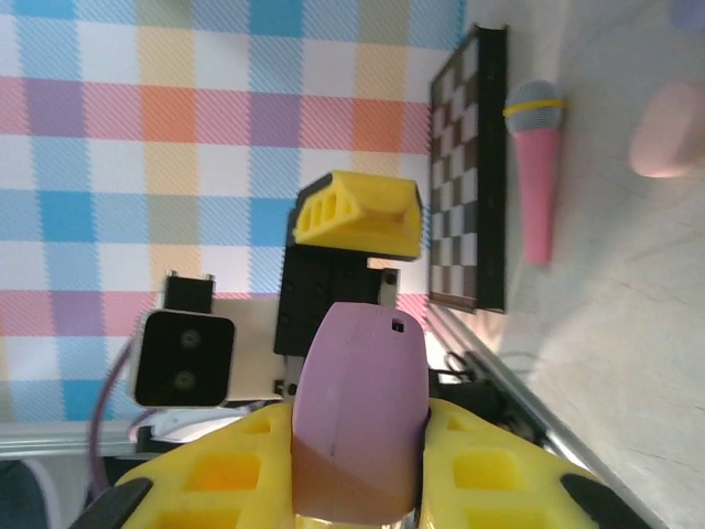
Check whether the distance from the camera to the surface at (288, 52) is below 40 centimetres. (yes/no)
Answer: No
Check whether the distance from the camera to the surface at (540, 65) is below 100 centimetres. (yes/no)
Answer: Yes
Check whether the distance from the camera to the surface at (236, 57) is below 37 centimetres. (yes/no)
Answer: No
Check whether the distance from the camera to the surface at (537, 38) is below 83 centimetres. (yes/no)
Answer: Yes
